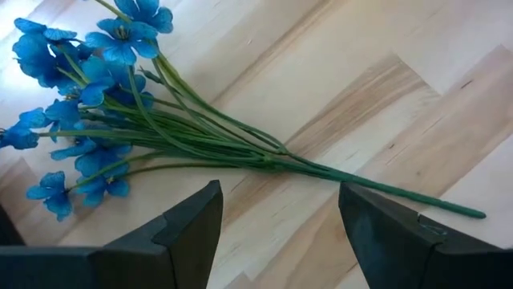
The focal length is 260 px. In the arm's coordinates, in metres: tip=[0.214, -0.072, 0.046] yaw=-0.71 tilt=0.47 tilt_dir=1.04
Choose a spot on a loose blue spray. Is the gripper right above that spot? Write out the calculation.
Loose blue spray: pixel (88, 104)
Spot straight below the gripper: (283, 187)
Error right in the picture: about -0.109 m
Error up in the picture: about 0.046 m
Picture right, in the arm's axes = (cos(yaw), sin(yaw)) = (cos(-0.71), sin(-0.71)) = (0.758, -0.652)
Picture up, in the arm's axes = (-sin(yaw), cos(yaw)) = (0.652, 0.758)
Move = error right * picture right + error up * picture up = -0.109 * (0.758, -0.652) + 0.046 * (0.652, 0.758) = (-0.053, 0.106) m
Target = tip + move = (0.214, -0.072) + (-0.053, 0.106) = (0.161, 0.034) m
Distance to move = sqrt((-0.053)^2 + 0.106^2) = 0.119 m
Lined up (within 0.02 m)? 0.119 >= 0.02, so no
